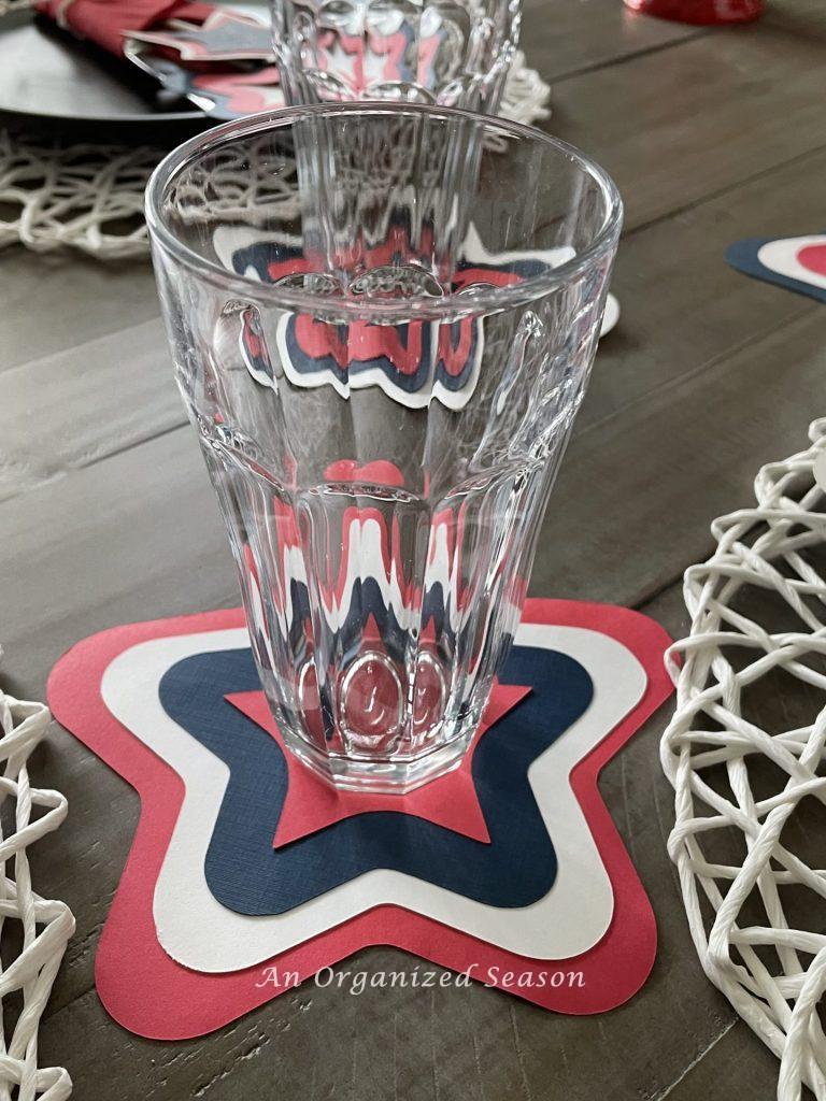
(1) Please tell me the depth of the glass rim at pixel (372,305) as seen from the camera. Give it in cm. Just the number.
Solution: 32.6
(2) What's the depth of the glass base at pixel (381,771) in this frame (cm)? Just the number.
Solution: 41.3
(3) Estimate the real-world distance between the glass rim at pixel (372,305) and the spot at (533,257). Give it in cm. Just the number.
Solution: 8.1
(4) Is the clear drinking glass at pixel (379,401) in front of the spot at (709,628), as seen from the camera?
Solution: Yes.
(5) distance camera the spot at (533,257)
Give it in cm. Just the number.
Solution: 39.5
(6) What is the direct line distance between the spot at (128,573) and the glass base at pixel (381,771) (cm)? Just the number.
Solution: 9.8
